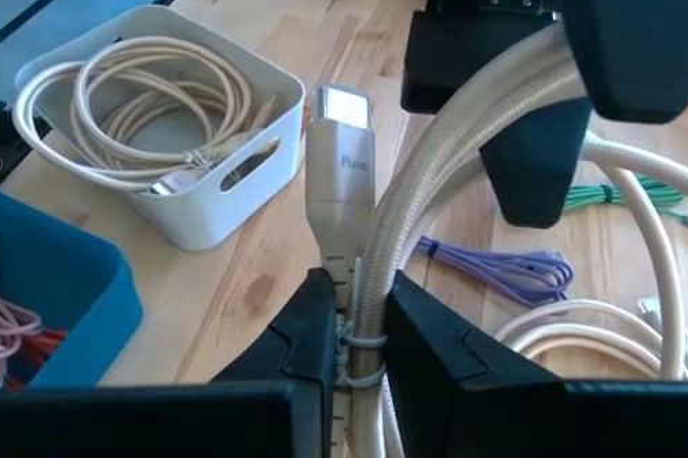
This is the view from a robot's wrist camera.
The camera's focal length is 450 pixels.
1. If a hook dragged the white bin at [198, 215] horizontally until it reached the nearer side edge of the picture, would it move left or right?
left
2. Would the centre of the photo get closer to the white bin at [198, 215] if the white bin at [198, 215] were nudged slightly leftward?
no
